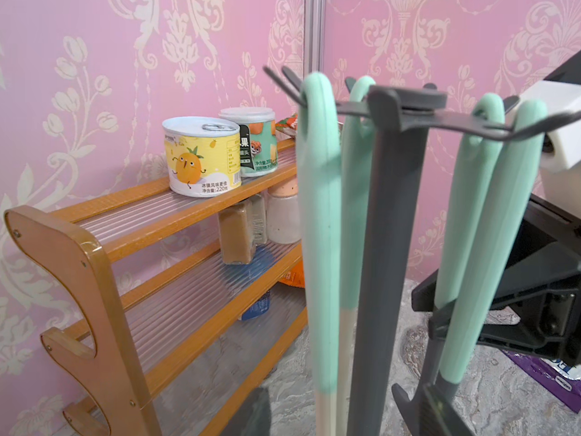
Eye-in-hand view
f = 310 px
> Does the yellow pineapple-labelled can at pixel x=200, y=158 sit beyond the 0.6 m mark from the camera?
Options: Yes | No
No
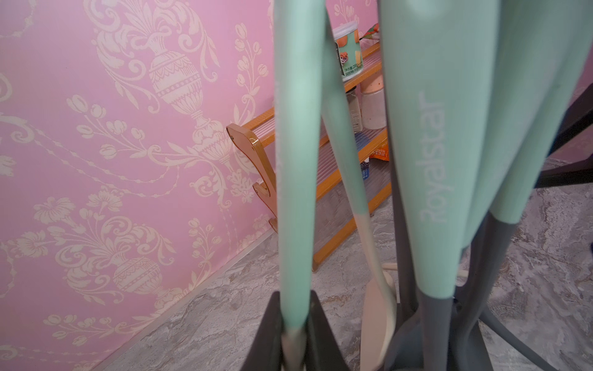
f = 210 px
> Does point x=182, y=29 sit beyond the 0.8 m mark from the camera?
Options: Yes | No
No
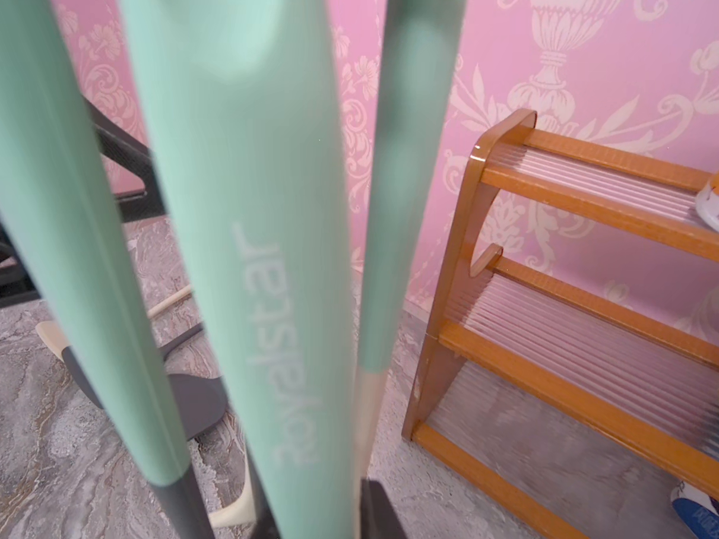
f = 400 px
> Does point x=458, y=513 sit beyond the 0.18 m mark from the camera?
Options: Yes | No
Yes
